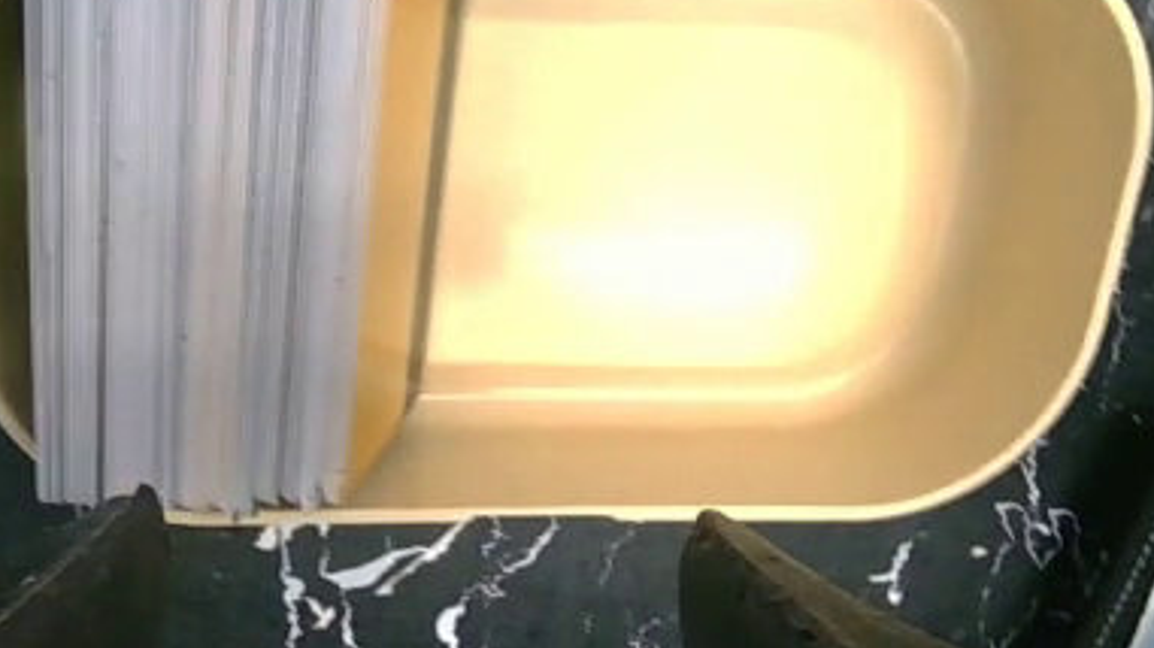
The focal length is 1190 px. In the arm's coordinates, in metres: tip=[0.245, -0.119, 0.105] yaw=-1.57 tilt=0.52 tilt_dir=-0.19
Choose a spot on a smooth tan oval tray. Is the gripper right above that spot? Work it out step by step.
Smooth tan oval tray: at (795, 171)
Going straight down, the gripper lands at: (391, 385)
Gap right in the image ≈ 0.080 m
Gap up in the image ≈ 0.027 m
Image right, in the arm's axes = (cos(yaw), sin(yaw)) = (cos(-1.57), sin(-1.57)) = (0.001, -1.000)
Image up, in the arm's axes = (-sin(yaw), cos(yaw)) = (1.000, 0.001)
Move = gap right × image right + gap up × image up = 0.080 × (0.001, -1.000) + 0.027 × (1.000, 0.001) = (0.027, -0.080) m
Goal = tip + move = (0.245, -0.119) + (0.027, -0.080) = (0.272, -0.199) m
Distance to move = √(0.027² + (-0.080)²) = 0.084 m
Lined up (within 0.02 m)? 0.084 ≥ 0.02, so no
